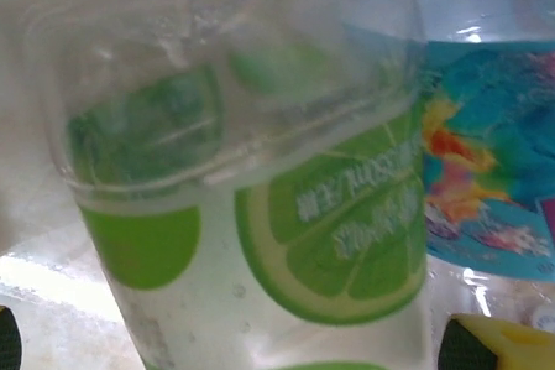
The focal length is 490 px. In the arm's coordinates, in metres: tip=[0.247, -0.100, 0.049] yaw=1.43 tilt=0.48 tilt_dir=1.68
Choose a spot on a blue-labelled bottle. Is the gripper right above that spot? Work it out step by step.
Blue-labelled bottle: pixel (530, 166)
Spot straight below the gripper: (229, 333)
Gap right in the image ≈ 0.043 m
Gap up in the image ≈ 0.035 m
Image right, in the arm's axes = (cos(yaw), sin(yaw)) = (cos(1.43), sin(1.43)) = (0.140, 0.990)
Image up, in the arm's axes = (-sin(yaw), cos(yaw)) = (-0.990, 0.140)
Move = gap right × image right + gap up × image up = 0.043 × (0.140, 0.990) + 0.035 × (-0.990, 0.140) = (-0.029, 0.047) m
New position = tip + move = (0.247, -0.100) + (-0.029, 0.047) = (0.218, -0.053) m
Distance to move = √((-0.029)² + 0.047²) = 0.055 m
Lined up (within 0.02 m)? 0.055 ≥ 0.02, so no
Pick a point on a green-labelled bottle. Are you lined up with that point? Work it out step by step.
Green-labelled bottle: pixel (258, 264)
Spot straight below the gripper: (229, 333)
Gap right in the image ≈ -0.005 m (as if seen from straight overhead; perspective puts the point's pixel right of the landing spot)
Gap up in the image ≈ 0.028 m
Image right, in the arm's axes = (cos(yaw), sin(yaw)) = (cos(1.43), sin(1.43)) = (0.140, 0.990)
Image up, in the arm's axes = (-sin(yaw), cos(yaw)) = (-0.990, 0.140)
Move = gap right × image right + gap up × image up = -0.005 × (0.140, 0.990) + 0.028 × (-0.990, 0.140) = (-0.028, -0.001) m
New position = tip + move = (0.247, -0.100) + (-0.028, -0.001) = (0.219, -0.101) m
Distance to move = √((-0.028)² + (-0.001)²) = 0.028 m
Lined up (within 0.02 m)? 0.028 ≥ 0.02, so no
